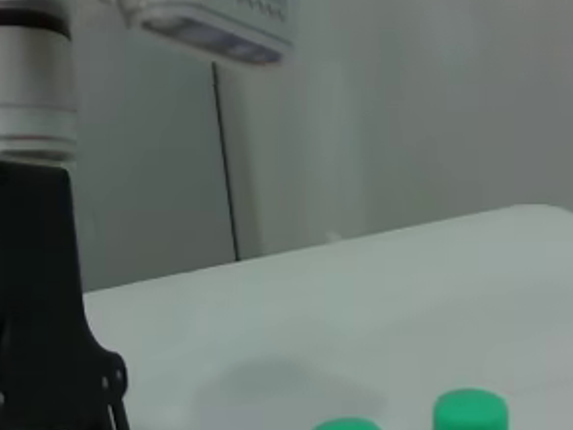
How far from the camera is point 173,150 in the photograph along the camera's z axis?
7.240ft

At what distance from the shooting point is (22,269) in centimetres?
40.6

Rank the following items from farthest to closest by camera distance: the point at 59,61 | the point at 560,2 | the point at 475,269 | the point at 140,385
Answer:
the point at 560,2, the point at 475,269, the point at 140,385, the point at 59,61

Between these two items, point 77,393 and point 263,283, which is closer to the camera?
point 77,393

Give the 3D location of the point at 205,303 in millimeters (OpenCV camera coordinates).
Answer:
(-52, 56, 751)

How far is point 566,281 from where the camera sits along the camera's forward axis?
735 millimetres

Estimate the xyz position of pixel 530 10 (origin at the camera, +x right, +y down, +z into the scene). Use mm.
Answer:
(233, -194, 1163)

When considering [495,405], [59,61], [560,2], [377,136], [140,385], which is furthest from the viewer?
[377,136]

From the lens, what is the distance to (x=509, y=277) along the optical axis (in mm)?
751

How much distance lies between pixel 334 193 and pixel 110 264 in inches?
25.13

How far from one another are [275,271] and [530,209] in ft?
0.67

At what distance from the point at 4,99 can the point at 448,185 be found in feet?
3.41

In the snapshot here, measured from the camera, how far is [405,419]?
58.6 centimetres

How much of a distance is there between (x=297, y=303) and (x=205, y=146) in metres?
1.50

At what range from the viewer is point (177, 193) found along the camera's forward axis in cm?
223.4

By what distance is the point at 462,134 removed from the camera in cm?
134.2

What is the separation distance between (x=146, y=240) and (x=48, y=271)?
183.9cm

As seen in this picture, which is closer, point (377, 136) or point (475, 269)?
point (475, 269)

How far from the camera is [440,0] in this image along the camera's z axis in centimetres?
133.1

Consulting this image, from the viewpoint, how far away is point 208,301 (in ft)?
2.47

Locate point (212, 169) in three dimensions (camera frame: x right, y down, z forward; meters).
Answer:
(-0.138, -0.084, 2.238)

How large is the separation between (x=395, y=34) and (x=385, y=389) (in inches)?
35.29
